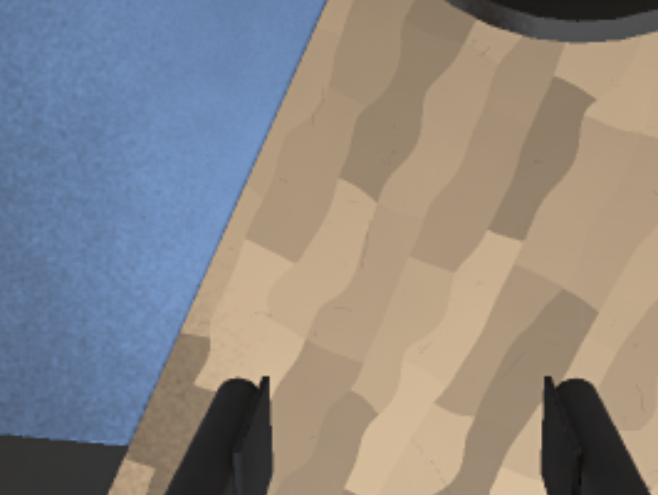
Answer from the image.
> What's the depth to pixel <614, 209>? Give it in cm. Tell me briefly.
Depth: 20.4 centimeters.
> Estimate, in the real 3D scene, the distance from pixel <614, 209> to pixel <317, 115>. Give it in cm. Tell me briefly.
Best guess: 8.2 centimeters.
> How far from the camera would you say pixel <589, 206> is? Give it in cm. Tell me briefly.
20.4 centimeters.
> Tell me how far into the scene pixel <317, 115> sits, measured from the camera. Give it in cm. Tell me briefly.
I'd estimate 20.5 centimeters.
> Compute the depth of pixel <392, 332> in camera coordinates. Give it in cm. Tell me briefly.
Looks like 22.0 centimeters.
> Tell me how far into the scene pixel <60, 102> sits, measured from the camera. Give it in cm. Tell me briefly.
Depth: 21.2 centimeters.
